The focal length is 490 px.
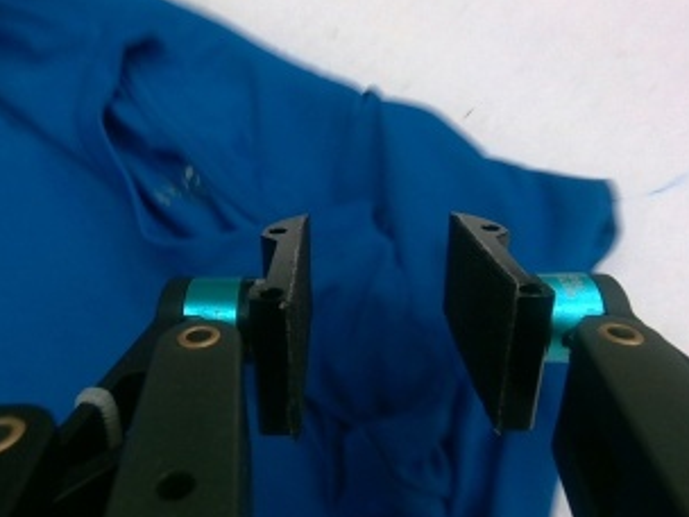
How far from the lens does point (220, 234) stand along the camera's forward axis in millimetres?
158

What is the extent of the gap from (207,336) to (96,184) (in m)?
0.13

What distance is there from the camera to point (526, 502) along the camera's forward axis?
0.346ft

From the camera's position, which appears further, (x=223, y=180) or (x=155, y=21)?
(x=155, y=21)

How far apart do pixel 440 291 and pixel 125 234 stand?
0.11 m

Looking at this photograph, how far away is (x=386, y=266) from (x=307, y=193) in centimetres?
4.2

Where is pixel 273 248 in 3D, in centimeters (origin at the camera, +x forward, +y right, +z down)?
(10.1, -1.5, -0.2)

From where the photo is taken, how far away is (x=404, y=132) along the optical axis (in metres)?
0.17

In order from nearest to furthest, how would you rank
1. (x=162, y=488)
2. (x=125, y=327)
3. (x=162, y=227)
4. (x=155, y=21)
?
(x=162, y=488)
(x=125, y=327)
(x=162, y=227)
(x=155, y=21)

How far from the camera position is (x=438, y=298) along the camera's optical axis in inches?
5.41

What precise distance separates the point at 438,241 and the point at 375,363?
45 mm

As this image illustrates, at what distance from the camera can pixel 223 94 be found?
19.9cm

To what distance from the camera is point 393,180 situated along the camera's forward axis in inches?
6.37

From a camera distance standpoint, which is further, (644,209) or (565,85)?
(565,85)

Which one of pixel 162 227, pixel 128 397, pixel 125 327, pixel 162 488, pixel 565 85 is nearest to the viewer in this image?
pixel 162 488

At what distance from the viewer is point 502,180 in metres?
0.16

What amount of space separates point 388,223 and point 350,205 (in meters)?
0.01

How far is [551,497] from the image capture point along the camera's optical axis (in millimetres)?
106

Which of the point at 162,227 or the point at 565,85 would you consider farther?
the point at 565,85

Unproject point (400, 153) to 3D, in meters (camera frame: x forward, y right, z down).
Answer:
(0.168, 0.019, -0.036)

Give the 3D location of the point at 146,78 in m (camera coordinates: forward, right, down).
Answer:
(0.205, -0.084, -0.076)

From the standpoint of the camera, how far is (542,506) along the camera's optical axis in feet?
0.35
